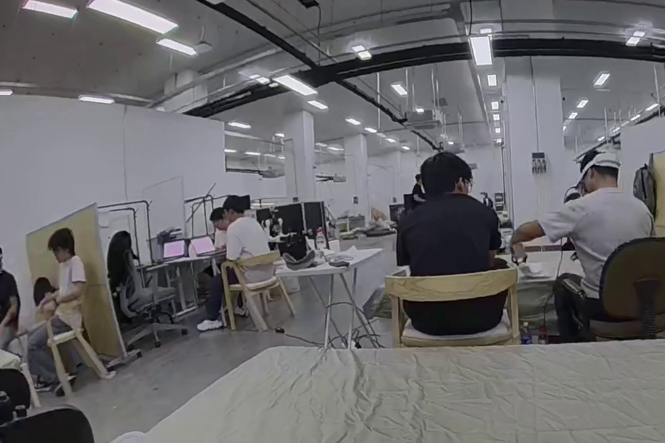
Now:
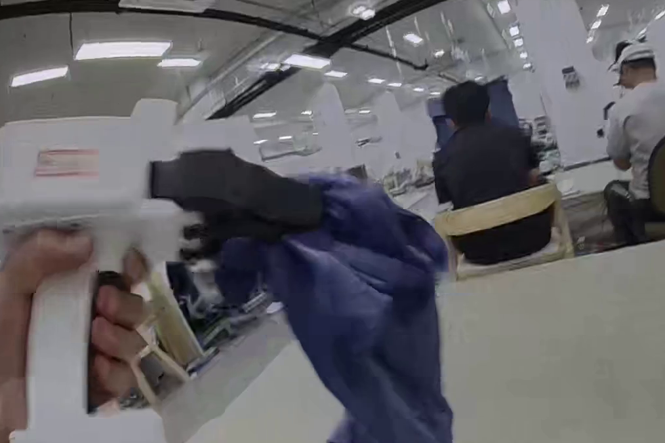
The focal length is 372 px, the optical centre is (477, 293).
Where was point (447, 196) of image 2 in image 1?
[406, 259]
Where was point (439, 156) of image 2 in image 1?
[405, 217]
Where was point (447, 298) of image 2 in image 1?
[387, 362]
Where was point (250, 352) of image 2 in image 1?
[172, 365]
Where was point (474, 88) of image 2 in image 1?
[452, 158]
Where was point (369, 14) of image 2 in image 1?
[366, 56]
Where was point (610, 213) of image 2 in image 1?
[556, 304]
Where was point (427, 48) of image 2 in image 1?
[410, 102]
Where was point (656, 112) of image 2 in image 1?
[613, 216]
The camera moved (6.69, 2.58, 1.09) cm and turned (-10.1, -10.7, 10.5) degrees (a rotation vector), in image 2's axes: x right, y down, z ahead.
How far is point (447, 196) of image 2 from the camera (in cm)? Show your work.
In image 1: (406, 259)
Lens distortion: small
Corrected for the turn = (406, 259) rotated by (10.1, 10.7, -10.5) degrees = (464, 200)
Disparity in x = 464 − 447 = 17 px
Pixels from centre = 464 − 477 = -13 px
Depth = (focal length × move right − pixels from centre × move ahead) ÷ disparity = (372 × 6.69 − (-13) × 1.09) ÷ 17 = (2488.68 − (-14.17)) ÷ 17 = 2502.85 ÷ 17 = 147.2 cm
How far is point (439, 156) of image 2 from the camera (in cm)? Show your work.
In image 1: (405, 217)
Lens distortion: too large to triangulate
Depth ≈ 147.2 cm
